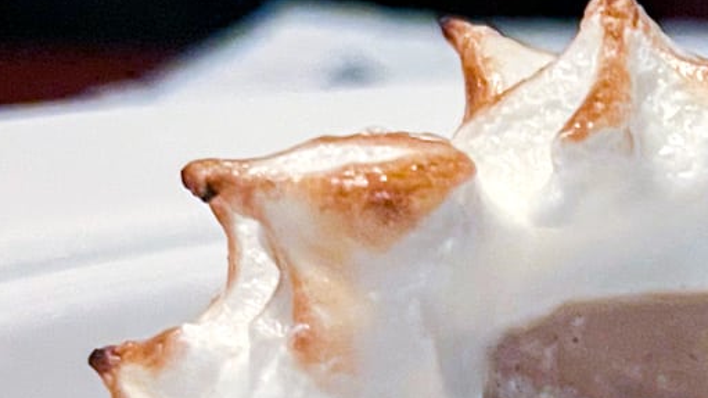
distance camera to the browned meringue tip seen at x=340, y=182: 206 mm
